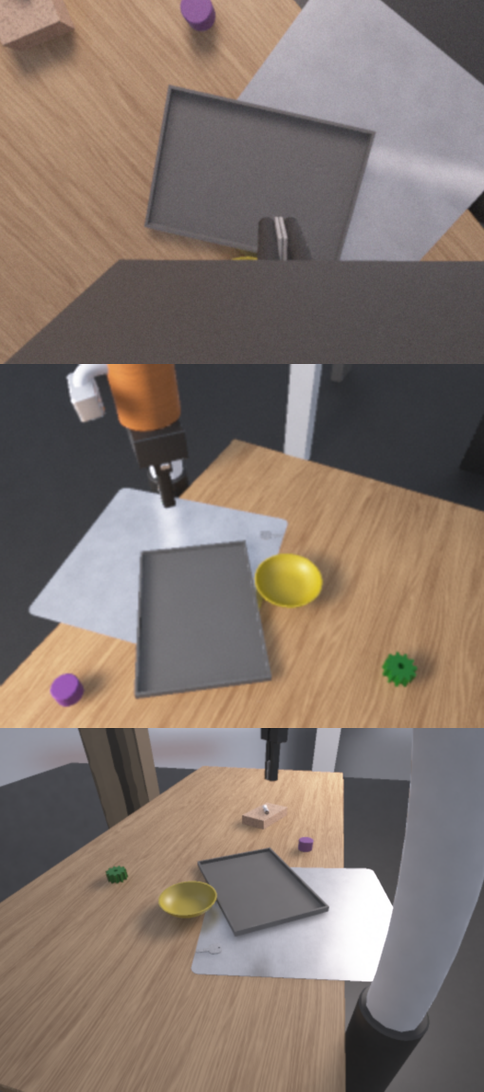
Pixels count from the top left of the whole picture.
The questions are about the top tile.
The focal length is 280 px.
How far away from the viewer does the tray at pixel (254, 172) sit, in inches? The camera is 15.2 inches from the tray at pixel (254, 172).
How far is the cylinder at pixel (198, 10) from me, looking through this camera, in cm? Its depth is about 33.0 centimetres.
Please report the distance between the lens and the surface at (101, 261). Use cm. Approximately 43.9 centimetres.
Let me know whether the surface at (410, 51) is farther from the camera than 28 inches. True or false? false
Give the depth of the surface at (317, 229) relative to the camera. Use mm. I'd estimate 394 millimetres.
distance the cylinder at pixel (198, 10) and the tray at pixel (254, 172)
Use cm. I'd say 21.7 centimetres.
